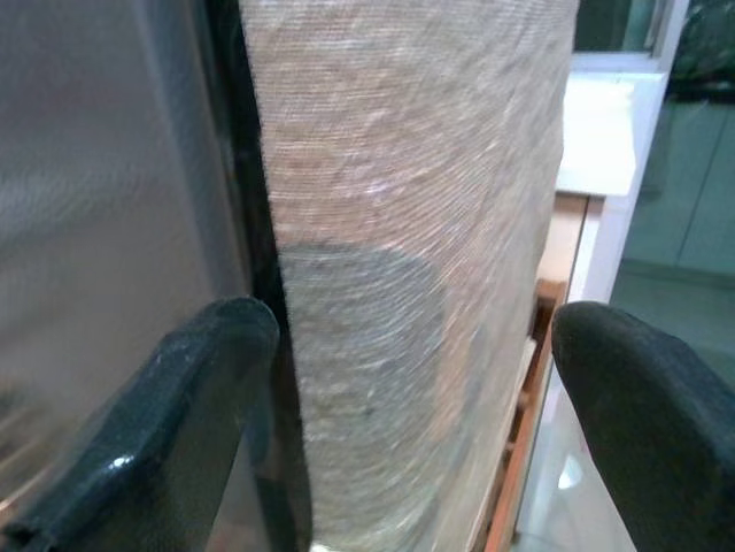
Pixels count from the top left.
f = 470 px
Prompt: In the actual world, the surface at <419, 247> is how far from the surface at <510, 523>?
Response: Best guess: 336 millimeters.

Prompt: Checking: how far is the surface at <264, 285> from my camera right now?
Response: The camera is 111 millimeters from the surface at <264, 285>.

Prompt: Depth of the surface at <510, 523> from the viewer?
Response: 368 millimeters or so.

Prompt: How far from the surface at <246, 222> is the surface at <465, 414>?
Response: I get 131 millimeters.

